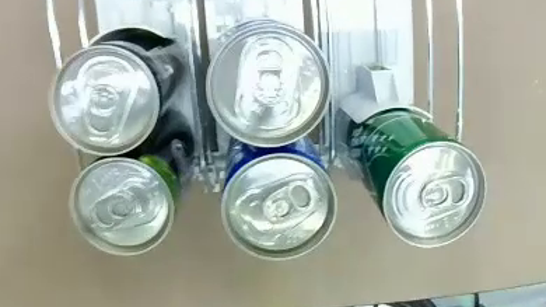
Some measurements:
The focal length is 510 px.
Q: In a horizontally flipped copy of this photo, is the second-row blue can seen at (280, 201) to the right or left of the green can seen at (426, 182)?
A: right
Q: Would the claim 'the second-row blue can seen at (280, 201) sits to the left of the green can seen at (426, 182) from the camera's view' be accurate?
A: yes
